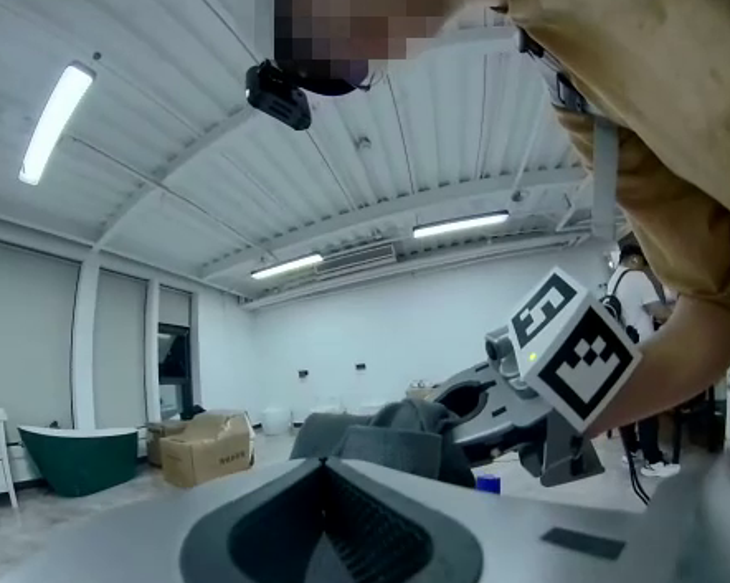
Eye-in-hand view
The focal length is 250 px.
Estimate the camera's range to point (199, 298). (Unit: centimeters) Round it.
356 cm
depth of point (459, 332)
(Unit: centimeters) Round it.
391 cm
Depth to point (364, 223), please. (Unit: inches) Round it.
119 in
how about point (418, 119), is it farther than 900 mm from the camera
yes
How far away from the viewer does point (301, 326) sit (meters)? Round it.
4.51 m
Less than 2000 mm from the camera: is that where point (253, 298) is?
no
